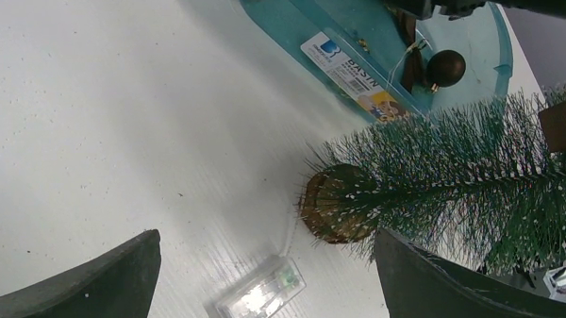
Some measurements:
1. If we only count the gripper's forward direction, how far is the teal tray at (x=296, y=1) from the fingertips?
It's 0.227 m.
2. To get my fingers lined up with the teal tray at (x=296, y=1), which way and how far do I move sideways?
Close to 0.023 m to the right.
